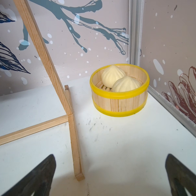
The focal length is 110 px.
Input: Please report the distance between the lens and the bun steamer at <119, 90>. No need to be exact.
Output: 0.26 meters.
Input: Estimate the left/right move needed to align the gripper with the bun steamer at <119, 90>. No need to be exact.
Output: Maybe 0.02 meters right.
